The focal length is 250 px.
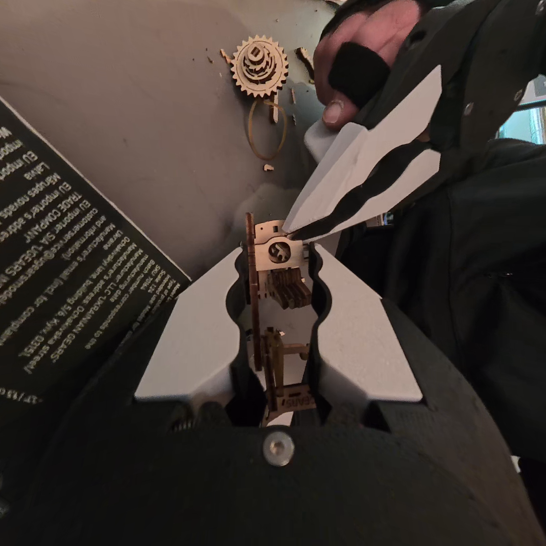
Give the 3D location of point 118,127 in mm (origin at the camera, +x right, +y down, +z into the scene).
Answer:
(-63, -59, 105)

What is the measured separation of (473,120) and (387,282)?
21.3cm

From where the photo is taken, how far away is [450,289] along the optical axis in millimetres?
286

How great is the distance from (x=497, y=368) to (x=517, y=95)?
259mm

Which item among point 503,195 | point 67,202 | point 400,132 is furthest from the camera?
point 503,195

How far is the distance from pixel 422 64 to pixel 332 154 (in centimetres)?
4.9

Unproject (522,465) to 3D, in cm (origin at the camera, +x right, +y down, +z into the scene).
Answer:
(28.6, 22.1, 28.2)

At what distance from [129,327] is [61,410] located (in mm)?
27

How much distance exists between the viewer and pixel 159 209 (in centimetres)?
12.4

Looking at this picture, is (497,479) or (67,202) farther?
(67,202)

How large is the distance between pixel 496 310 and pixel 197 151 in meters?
0.329

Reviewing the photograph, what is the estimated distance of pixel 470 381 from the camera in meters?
0.280

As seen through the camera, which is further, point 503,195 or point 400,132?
point 503,195

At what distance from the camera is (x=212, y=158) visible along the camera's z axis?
149mm

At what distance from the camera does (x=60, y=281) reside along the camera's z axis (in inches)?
2.79

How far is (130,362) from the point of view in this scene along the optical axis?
0.236 ft

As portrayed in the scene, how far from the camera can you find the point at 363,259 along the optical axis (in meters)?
0.375

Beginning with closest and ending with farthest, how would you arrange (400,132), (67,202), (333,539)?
(333,539), (67,202), (400,132)

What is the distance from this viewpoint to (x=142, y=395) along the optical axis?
64 millimetres

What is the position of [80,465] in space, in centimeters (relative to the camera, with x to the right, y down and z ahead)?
(-3.8, 3.8, 5.2)

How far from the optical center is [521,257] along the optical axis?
0.892 feet

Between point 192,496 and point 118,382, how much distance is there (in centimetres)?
3.6

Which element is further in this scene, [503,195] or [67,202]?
[503,195]
